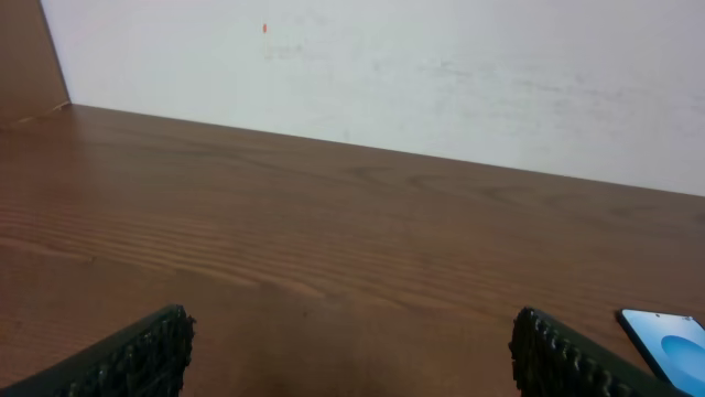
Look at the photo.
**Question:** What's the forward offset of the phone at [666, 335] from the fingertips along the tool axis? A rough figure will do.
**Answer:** Approx. 0.16m

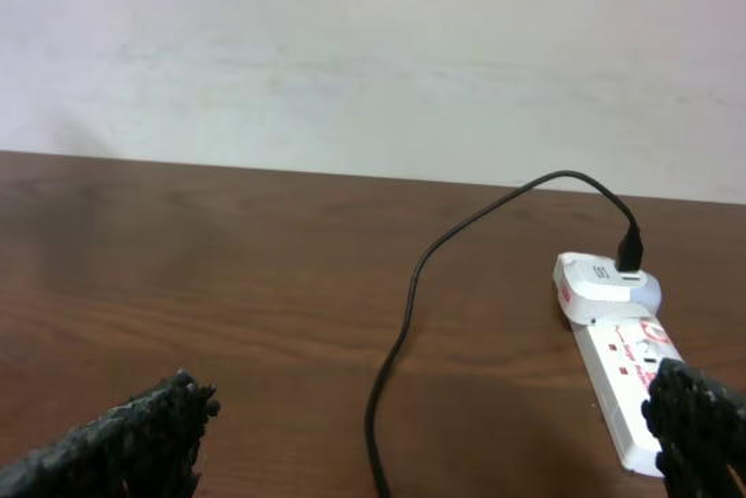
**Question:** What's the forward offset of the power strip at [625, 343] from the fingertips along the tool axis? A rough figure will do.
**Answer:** Approx. 0.19m

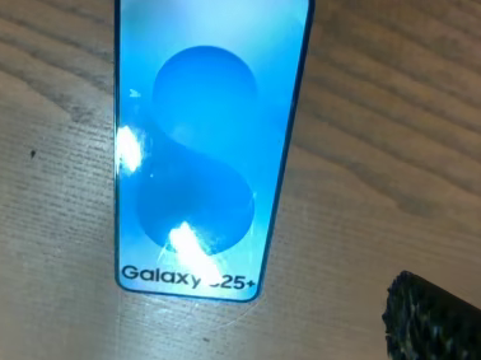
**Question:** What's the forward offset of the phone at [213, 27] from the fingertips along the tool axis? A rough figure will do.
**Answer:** Approx. 0.09m

